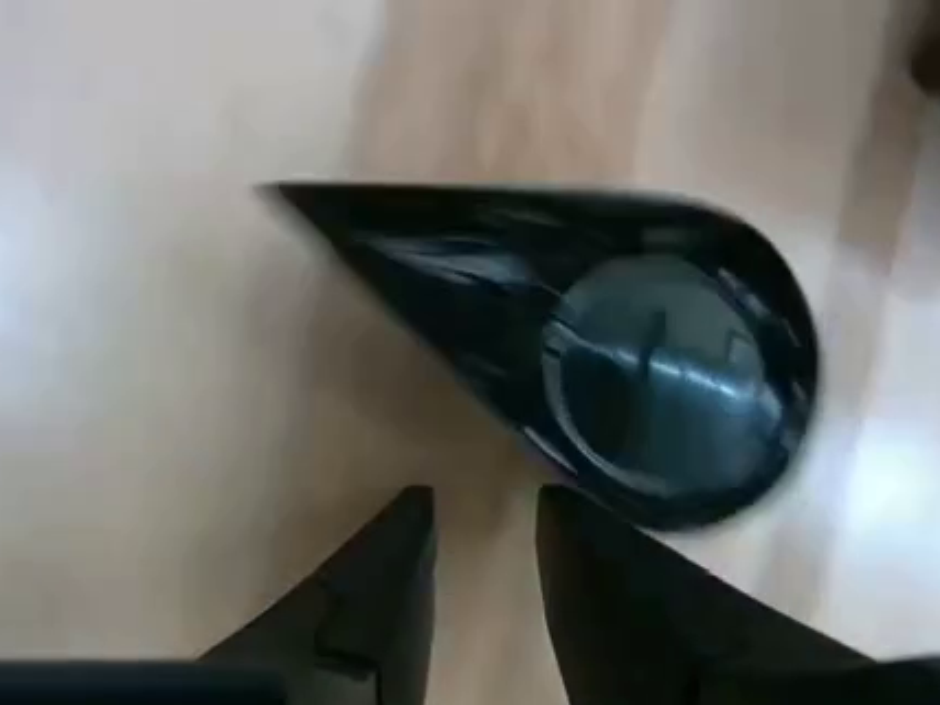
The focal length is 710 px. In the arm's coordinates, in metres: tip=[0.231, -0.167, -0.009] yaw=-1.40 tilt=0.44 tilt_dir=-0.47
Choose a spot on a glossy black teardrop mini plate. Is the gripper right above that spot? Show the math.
Glossy black teardrop mini plate: at (618, 345)
Going straight down, the gripper lands at: (483, 518)
Gap right in the picture ≈ 0.012 m
Gap up in the picture ≈ 0.026 m
Picture right, in the arm's axes = (cos(yaw), sin(yaw)) = (cos(-1.40), sin(-1.40)) = (0.170, -0.985)
Picture up, in the arm's axes = (-sin(yaw), cos(yaw)) = (0.985, 0.170)
Move = gap right * picture right + gap up * picture up = 0.012 * (0.170, -0.985) + 0.026 * (0.985, 0.170) = (0.028, -0.007) m
New position = tip + move = (0.231, -0.167) + (0.028, -0.007) = (0.259, -0.174) m
Distance to move = sqrt(0.028^2 + (-0.007)^2) = 0.029 m
Lined up (within 0.02 m)? 0.029 >= 0.02, so no
